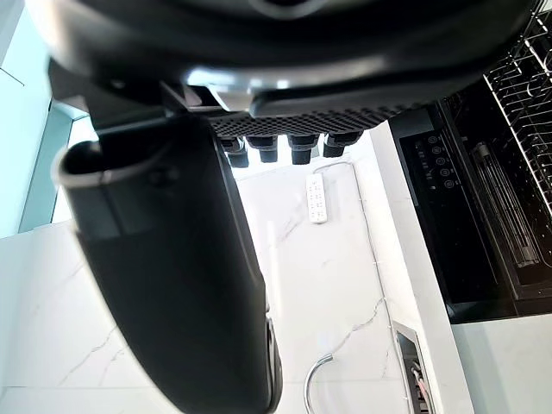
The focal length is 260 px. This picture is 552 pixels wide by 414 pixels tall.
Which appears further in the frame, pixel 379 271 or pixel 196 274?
pixel 379 271

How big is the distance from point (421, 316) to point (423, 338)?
32mm

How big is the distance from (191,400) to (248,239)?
4.4 centimetres

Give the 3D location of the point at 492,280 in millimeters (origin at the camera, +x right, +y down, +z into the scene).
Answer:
(364, 121, 449)

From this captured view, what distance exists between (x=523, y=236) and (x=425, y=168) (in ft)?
0.672

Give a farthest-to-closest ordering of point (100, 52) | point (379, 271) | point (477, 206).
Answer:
point (379, 271) > point (477, 206) > point (100, 52)

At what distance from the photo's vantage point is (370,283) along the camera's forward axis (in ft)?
3.119

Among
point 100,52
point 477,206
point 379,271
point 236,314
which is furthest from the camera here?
point 379,271

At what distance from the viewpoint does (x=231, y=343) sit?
6.5cm

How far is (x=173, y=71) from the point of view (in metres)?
0.046

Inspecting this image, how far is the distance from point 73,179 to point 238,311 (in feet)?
0.145

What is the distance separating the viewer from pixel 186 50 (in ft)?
0.140

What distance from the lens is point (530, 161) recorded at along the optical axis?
496 millimetres

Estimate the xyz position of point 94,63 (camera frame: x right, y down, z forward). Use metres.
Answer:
(-0.031, -0.025, 0.044)

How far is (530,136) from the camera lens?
0.505 meters

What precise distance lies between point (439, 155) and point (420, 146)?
0.042 meters

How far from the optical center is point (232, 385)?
0.229ft

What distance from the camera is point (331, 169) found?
3.873 ft

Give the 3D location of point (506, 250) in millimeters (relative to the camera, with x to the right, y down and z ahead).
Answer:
(400, 71, 462)

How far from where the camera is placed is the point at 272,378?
0.083 meters

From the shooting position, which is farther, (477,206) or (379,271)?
(379,271)

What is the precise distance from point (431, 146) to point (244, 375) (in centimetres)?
61.3
